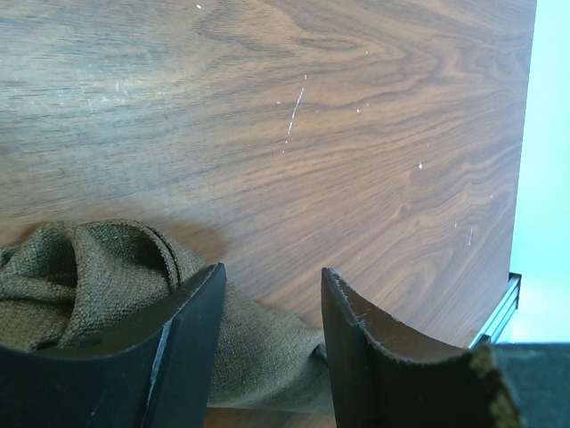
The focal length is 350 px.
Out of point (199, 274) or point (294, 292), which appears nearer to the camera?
point (199, 274)

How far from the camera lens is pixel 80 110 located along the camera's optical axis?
0.114 meters

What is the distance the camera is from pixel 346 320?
88 millimetres

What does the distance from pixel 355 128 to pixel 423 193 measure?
12.2 centimetres

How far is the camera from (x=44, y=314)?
0.352 ft

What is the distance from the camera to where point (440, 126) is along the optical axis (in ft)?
1.044

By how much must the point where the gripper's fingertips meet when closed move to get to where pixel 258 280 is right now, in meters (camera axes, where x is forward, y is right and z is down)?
(0.035, -0.009, 0.009)

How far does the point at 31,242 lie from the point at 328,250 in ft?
0.513

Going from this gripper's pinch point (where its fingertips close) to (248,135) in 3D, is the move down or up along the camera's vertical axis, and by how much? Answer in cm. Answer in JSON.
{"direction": "up", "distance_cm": 6.3}

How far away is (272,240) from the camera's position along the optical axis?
0.187 m

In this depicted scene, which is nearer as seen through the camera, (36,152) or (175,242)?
(36,152)

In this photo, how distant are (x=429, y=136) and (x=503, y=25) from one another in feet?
0.748

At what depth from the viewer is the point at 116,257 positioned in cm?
12.2

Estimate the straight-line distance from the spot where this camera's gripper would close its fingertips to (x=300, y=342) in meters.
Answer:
0.056

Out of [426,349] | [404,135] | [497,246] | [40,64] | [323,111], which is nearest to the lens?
[426,349]

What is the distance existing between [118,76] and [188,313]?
0.087 m

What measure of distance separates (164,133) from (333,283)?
87 millimetres

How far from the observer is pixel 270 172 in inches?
7.01

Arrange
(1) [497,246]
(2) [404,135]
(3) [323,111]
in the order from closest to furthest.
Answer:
1. (3) [323,111]
2. (2) [404,135]
3. (1) [497,246]

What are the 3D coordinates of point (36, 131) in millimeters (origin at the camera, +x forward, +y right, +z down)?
(107, -79, -27)

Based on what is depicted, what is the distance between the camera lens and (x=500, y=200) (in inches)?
20.02

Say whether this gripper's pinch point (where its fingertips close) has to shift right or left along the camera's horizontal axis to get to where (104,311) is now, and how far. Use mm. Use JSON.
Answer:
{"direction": "left", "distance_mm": 50}

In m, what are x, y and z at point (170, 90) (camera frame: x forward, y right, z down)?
(0.135, -0.047, -0.049)

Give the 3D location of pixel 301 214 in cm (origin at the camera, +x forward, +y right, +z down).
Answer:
(20.0, 0.6, -0.1)

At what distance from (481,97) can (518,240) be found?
1.259 ft

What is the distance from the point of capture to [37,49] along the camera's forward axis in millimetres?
104

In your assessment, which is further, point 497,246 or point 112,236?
point 497,246
